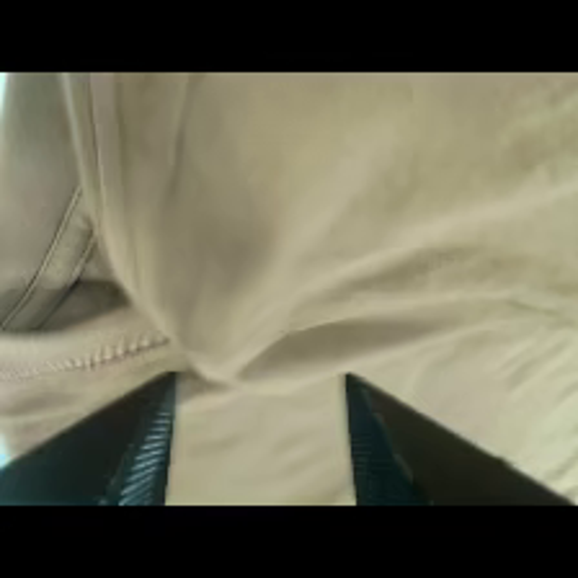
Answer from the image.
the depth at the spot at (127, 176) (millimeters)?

174 millimetres

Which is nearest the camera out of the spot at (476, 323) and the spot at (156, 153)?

the spot at (156, 153)

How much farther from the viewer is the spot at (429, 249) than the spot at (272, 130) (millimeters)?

58 millimetres

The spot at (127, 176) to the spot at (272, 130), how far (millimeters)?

43 millimetres

